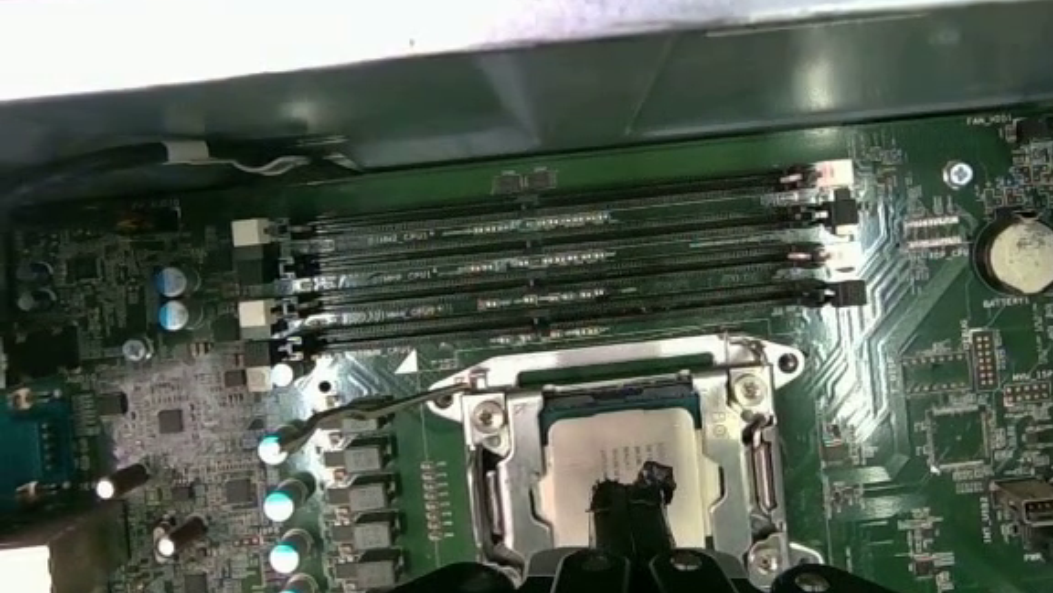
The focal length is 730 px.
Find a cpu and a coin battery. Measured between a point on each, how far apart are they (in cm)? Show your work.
Cpu: at (611, 443), depth ~ 19.1 cm
Coin battery: at (1021, 253), depth ~ 19.4 cm
Offset in the image plane ~ 12.2 cm
Depth offset = 19.4 - 19.1 = 0.3 cm
Distance = sqrt(offset in the image plane**2 + depth offset**2) = sqrt(12.2**2 + 0.3**2) = 12.2 cm
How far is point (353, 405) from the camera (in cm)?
19.7
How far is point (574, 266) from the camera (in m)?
0.197
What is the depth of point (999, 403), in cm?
20.0
